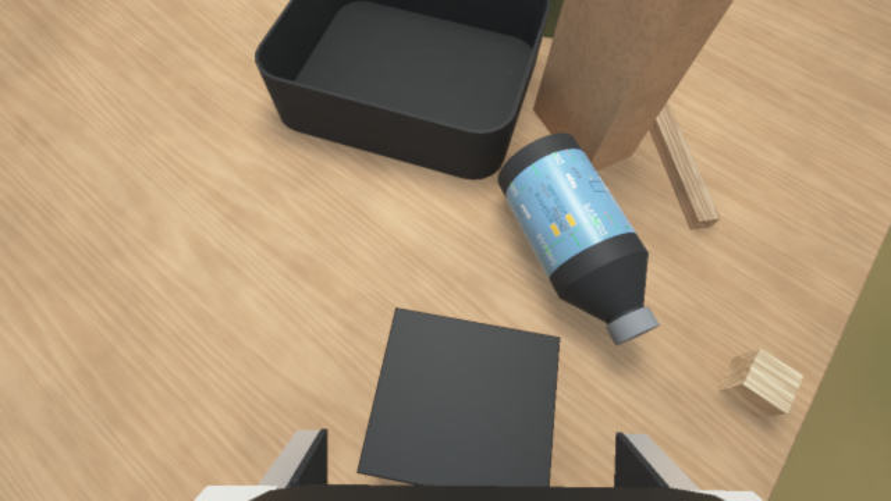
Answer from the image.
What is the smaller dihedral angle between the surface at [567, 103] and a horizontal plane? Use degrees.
90
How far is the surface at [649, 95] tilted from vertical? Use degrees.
0
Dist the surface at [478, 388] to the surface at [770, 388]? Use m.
0.20
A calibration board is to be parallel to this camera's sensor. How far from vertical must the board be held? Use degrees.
65
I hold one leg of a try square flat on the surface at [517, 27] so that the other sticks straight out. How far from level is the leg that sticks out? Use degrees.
0
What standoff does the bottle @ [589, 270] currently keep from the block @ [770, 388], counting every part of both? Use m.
0.06
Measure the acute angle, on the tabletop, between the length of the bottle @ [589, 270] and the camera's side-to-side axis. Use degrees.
68
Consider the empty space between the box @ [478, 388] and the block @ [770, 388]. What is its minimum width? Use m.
0.13
